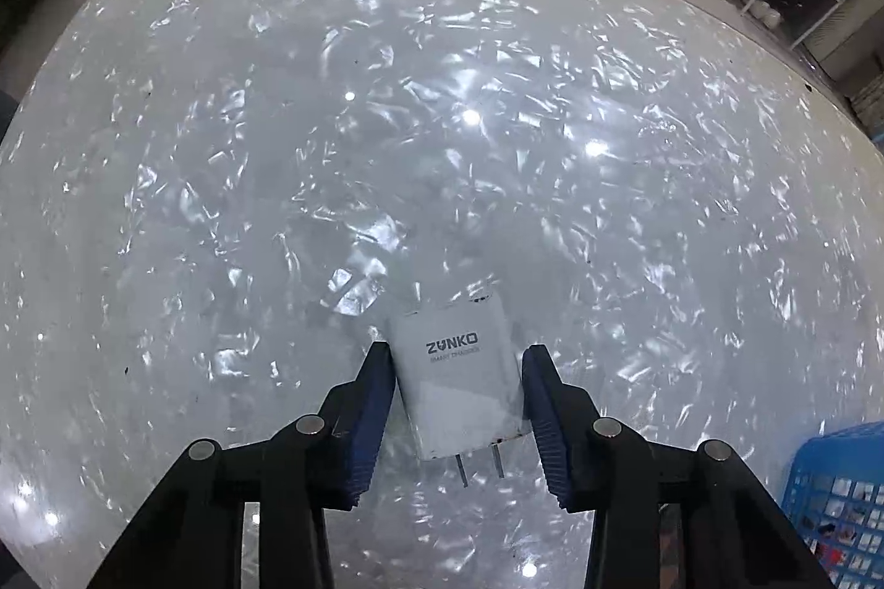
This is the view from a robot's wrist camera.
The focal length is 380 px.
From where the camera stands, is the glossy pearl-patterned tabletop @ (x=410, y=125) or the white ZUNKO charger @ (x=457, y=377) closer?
white ZUNKO charger
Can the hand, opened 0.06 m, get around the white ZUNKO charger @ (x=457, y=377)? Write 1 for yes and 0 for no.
1
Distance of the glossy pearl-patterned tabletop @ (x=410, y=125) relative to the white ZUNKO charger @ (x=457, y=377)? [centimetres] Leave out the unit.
10.7
